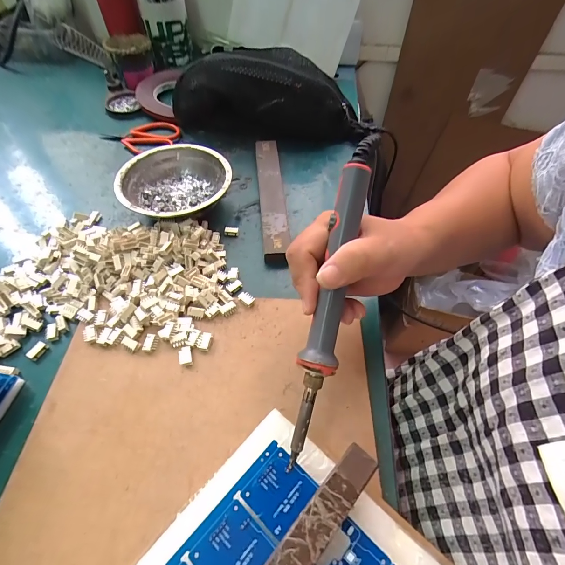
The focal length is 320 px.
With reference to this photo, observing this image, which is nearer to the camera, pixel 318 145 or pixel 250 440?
pixel 250 440

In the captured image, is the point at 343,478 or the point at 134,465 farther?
the point at 134,465

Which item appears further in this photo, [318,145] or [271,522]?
[318,145]

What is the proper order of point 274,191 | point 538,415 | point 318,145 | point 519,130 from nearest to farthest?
point 538,415 → point 274,191 → point 318,145 → point 519,130

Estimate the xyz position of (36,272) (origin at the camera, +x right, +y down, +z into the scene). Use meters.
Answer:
(-0.251, -0.010, 0.330)

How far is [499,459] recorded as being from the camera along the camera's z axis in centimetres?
18.3

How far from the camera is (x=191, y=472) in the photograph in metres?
0.236

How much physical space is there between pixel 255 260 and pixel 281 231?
44mm

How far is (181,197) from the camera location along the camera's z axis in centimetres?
38.9

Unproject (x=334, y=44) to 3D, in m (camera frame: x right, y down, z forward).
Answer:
(0.106, -0.481, 0.653)

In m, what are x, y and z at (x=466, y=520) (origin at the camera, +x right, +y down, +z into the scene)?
(0.124, 0.160, 0.217)

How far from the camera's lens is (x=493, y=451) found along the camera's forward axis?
191mm

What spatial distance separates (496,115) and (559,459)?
28.45 inches

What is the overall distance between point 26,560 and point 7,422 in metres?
0.100

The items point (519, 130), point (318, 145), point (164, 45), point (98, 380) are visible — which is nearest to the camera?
point (98, 380)

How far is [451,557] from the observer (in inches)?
8.57

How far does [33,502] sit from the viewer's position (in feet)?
0.729

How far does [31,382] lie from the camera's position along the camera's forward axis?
0.273 metres

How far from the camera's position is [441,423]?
0.252 meters

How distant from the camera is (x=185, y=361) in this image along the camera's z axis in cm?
28.2

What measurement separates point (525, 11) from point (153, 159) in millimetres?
603

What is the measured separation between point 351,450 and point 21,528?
0.224 meters

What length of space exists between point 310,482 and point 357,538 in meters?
0.040
